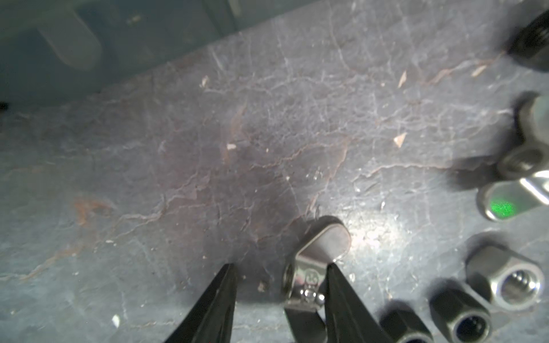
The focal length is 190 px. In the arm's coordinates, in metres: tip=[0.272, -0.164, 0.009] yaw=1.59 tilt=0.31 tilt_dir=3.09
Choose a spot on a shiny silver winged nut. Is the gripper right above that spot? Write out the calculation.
Shiny silver winged nut: pixel (324, 243)
Where the gripper would land: (276, 272)
Error right in the picture: about 0.023 m
Error up in the picture: about 0.016 m
Picture right, in the arm's axes = (cos(yaw), sin(yaw)) = (cos(1.59), sin(1.59)) = (-0.019, 1.000)
Picture up, in the arm's axes = (-sin(yaw), cos(yaw)) = (-1.000, -0.019)
Move = error right * picture right + error up * picture up = 0.023 * (-0.019, 1.000) + 0.016 * (-1.000, -0.019) = (-0.016, 0.023) m
Goal = tip + move = (0.272, -0.164) + (-0.016, 0.023) = (0.256, -0.141) m
Distance to move = sqrt((-0.016)^2 + 0.023^2) = 0.028 m
Lined up (within 0.02 m)? 0.028 >= 0.02, so no
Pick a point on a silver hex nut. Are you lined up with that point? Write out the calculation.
Silver hex nut: pixel (505, 282)
Where the gripper would land: (276, 272)
Error right in the picture: about 0.110 m
Error up in the picture: about -0.002 m
Picture right, in the arm's axes = (cos(yaw), sin(yaw)) = (cos(1.59), sin(1.59)) = (-0.019, 1.000)
Picture up, in the arm's axes = (-sin(yaw), cos(yaw)) = (-1.000, -0.019)
Move = error right * picture right + error up * picture up = 0.110 * (-0.019, 1.000) + (-0.002) * (-1.000, -0.019) = (0.000, 0.110) m
Goal = tip + move = (0.272, -0.164) + (0.000, 0.110) = (0.272, -0.054) m
Distance to move = sqrt(0.000^2 + 0.110^2) = 0.110 m
Lined up (within 0.02 m)? 0.110 >= 0.02, so no
